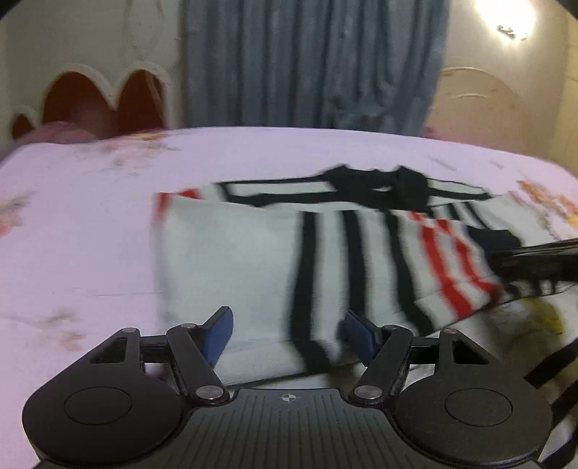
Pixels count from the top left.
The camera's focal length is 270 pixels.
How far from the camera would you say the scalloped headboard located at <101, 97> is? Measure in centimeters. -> Estimated at 111 centimeters.
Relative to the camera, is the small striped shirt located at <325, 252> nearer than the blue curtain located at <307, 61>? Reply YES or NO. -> YES
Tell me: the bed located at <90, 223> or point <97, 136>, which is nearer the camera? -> The bed located at <90, 223> is in front.
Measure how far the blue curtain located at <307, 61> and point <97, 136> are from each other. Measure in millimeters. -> Roughly 1296 millimeters in a straight line.
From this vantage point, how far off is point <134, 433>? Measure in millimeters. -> It's 41 millimeters away.
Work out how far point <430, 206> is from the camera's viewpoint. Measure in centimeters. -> Roughly 28 centimeters.
